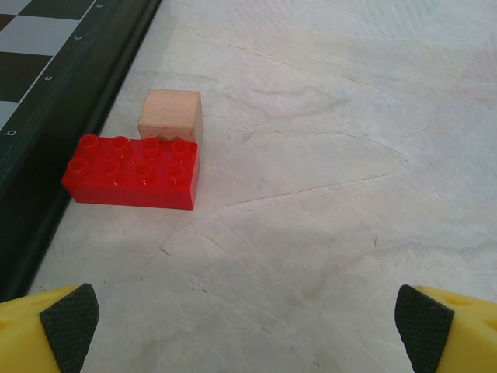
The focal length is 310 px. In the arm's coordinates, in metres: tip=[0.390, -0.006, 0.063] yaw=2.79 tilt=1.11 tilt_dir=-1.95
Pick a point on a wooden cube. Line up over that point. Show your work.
Wooden cube: pixel (169, 116)
Going straight down, the gripper lands at: (239, 335)
Error right in the picture ≈ -0.038 m
Error up in the picture ≈ 0.099 m
Picture right, in the arm's axes = (cos(yaw), sin(yaw)) = (cos(2.79), sin(2.79)) = (-0.939, 0.344)
Picture up, in the arm's axes = (-sin(yaw), cos(yaw)) = (-0.344, -0.939)
Move = error right × picture right + error up × picture up = -0.038 × (-0.939, 0.344) + 0.099 × (-0.344, -0.939) = (0.002, -0.106) m
Target = tip + move = (0.390, -0.006) + (0.002, -0.106) = (0.392, -0.112) m
Distance to move = √(0.002² + (-0.106)²) = 0.106 m
Already lined up (within 0.02 m)? 0.106 ≥ 0.02, so no
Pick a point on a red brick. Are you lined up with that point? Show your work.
Red brick: pixel (133, 172)
Going straight down, the gripper lands at: (239, 335)
Error right in the picture ≈ -0.054 m
Error up in the picture ≈ 0.069 m
Picture right, in the arm's axes = (cos(yaw), sin(yaw)) = (cos(2.79), sin(2.79)) = (-0.939, 0.344)
Picture up, in the arm's axes = (-sin(yaw), cos(yaw)) = (-0.344, -0.939)
Move = error right × picture right + error up × picture up = -0.054 × (-0.939, 0.344) + 0.069 × (-0.344, -0.939) = (0.027, -0.083) m
Target = tip + move = (0.390, -0.006) + (0.027, -0.083) = (0.417, -0.089) m
Distance to move = √(0.027² + (-0.083)²) = 0.087 m
Lined up (within 0.02 m)? 0.087 ≥ 0.02, so no
